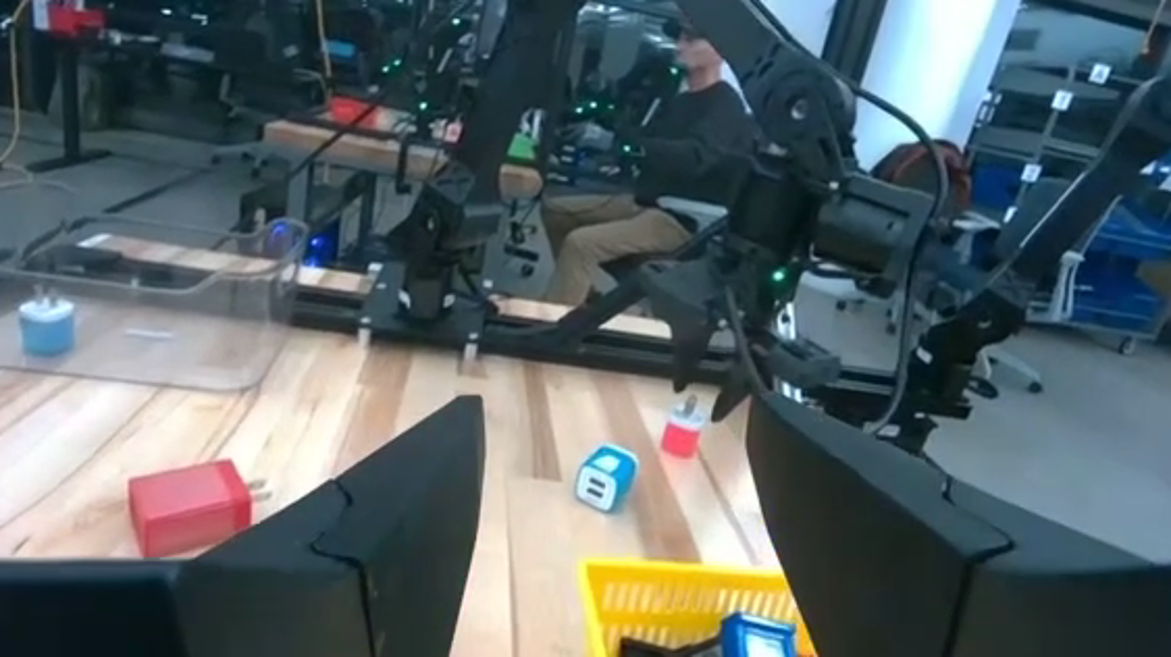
If the blue block seen at (608, 472) and the red block seen at (192, 500) got mixed up and traded places, where would the red block seen at (192, 500) sit relative to the blue block seen at (608, 472) afterward, left or right? right
If someone meant to list the blue block seen at (608, 472) and the red block seen at (192, 500) from left to right but mistakenly went right to left, which would they name first, the blue block seen at (608, 472) or the red block seen at (192, 500)? the blue block
